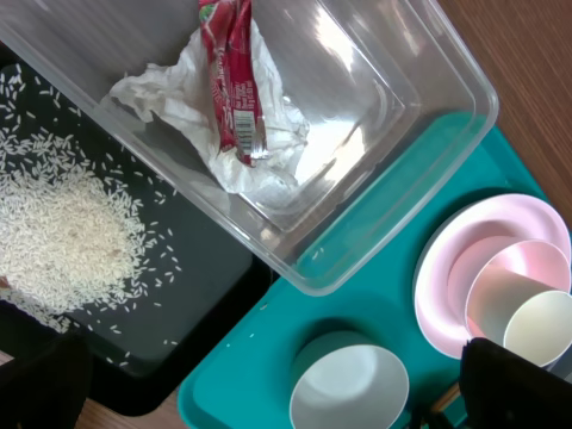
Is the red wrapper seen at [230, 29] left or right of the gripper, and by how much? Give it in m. Left 0.033 m
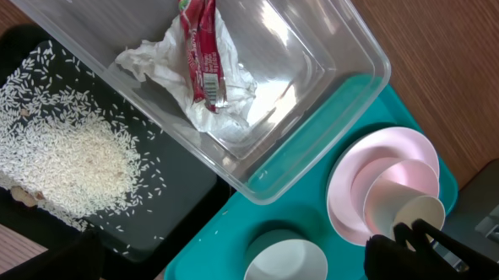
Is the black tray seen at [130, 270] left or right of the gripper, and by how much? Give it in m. Left 0.138 m
